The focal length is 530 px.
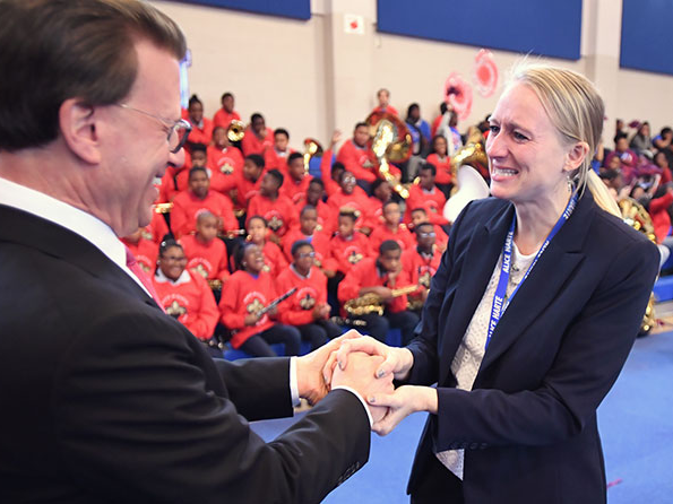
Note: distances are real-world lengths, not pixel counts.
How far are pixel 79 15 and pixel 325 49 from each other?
8.43 metres

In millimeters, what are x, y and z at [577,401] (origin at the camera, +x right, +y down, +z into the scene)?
(551, 343, 1221)

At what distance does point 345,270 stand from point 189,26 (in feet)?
14.9

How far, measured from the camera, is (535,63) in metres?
1.40

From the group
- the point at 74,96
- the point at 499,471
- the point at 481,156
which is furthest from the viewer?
the point at 481,156

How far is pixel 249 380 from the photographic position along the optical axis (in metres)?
1.26

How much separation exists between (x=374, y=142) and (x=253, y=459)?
24.2ft

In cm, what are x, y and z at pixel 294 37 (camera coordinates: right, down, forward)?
(-65, -335, 836)

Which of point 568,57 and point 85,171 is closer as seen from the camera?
point 85,171

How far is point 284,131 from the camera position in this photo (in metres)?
7.62

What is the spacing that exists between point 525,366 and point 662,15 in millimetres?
14634

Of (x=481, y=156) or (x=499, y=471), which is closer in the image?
(x=499, y=471)

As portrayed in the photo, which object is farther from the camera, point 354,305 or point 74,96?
point 354,305

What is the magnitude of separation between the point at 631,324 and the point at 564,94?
1.88 feet

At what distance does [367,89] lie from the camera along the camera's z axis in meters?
8.71

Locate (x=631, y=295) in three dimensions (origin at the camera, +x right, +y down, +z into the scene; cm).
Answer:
(68, 10, 124)

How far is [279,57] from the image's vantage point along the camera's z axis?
27.2 ft

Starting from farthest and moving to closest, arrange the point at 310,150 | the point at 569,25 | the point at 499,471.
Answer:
1. the point at 569,25
2. the point at 310,150
3. the point at 499,471

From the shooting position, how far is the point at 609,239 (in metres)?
1.27

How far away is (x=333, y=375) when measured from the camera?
1300 mm

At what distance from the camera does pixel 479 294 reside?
1.42m

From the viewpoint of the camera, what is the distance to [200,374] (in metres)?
0.75

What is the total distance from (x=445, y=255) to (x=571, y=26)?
11.8m
